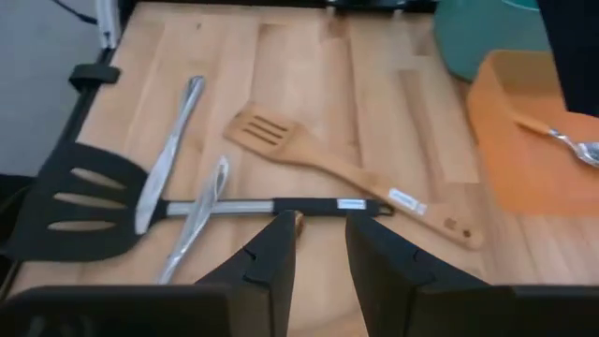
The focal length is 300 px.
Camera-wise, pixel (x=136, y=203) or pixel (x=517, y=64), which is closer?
Pixel (x=136, y=203).
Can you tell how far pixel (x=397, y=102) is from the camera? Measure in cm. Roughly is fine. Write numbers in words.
Forty centimetres.
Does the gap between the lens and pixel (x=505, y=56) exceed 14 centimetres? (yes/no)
Yes.
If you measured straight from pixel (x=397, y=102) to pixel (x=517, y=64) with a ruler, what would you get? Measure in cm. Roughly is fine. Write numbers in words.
Fourteen centimetres.
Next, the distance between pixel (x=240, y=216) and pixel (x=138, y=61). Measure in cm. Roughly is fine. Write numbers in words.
Twenty-seven centimetres.
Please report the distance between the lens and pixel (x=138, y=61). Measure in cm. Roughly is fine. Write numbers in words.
Forty-two centimetres.
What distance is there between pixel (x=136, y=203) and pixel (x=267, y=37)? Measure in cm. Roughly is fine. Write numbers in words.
Twenty-nine centimetres.
